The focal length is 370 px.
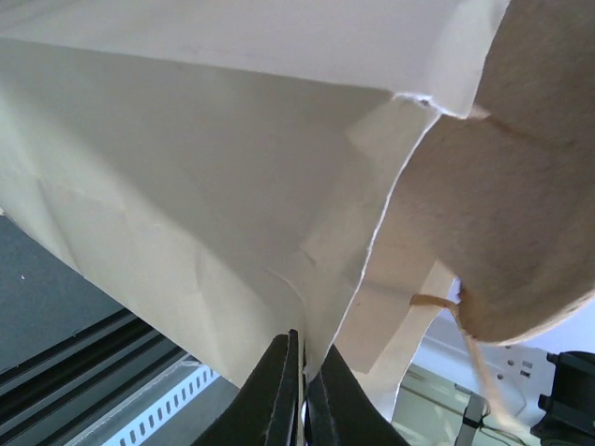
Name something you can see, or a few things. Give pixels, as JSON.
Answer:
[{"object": "paper bag", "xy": [185, 185]}]

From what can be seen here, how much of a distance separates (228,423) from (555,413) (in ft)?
1.261

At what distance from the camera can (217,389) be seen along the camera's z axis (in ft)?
1.609

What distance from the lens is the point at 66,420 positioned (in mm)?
312

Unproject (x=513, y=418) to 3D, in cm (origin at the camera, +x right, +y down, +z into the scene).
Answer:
(20.3, 18.4, 34.0)

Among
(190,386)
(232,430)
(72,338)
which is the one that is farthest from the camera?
(190,386)

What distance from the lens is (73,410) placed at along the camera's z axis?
316mm

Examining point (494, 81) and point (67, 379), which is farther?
point (67, 379)

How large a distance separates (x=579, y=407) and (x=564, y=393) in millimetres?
13

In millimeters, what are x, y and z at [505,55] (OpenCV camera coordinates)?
(49, -40, 86)

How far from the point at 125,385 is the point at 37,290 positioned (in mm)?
142

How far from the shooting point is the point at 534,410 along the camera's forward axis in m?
0.329

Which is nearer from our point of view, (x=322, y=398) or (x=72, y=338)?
(x=322, y=398)

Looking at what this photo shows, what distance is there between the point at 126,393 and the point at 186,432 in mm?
136

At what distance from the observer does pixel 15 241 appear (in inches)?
9.74

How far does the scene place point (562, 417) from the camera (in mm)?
318

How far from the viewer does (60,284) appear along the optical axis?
280 mm

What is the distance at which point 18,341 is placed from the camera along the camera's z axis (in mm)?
265
